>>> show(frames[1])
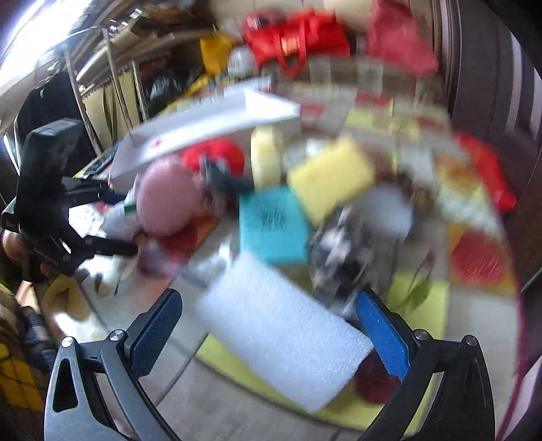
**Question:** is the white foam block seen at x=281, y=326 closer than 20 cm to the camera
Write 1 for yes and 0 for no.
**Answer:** 1

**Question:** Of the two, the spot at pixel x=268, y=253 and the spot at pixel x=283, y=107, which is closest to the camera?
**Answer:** The spot at pixel x=268, y=253, by the look of it.

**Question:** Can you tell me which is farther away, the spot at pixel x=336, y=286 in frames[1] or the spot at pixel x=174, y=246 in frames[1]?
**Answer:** I'd go with the spot at pixel x=174, y=246 in frames[1].

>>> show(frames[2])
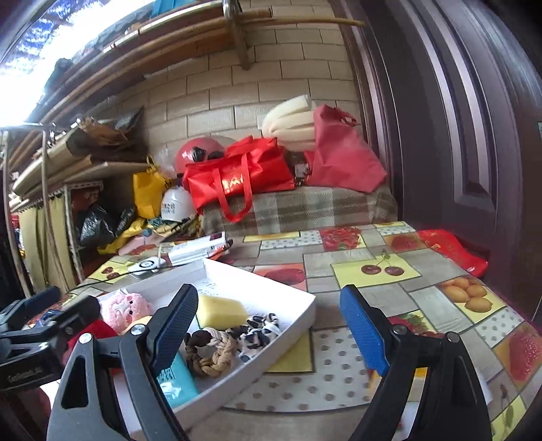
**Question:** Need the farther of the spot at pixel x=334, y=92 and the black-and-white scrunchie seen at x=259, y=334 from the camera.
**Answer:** My answer is the spot at pixel x=334, y=92.

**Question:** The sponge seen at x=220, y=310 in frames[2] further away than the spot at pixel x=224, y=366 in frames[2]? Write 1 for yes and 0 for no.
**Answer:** 1

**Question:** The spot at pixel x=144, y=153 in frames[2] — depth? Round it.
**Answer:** Close to 99 cm.

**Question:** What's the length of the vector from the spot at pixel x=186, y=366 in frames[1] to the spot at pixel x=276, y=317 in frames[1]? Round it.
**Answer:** Estimated: 7 cm.

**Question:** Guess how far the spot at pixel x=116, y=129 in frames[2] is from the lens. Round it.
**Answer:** Approximately 75 cm.

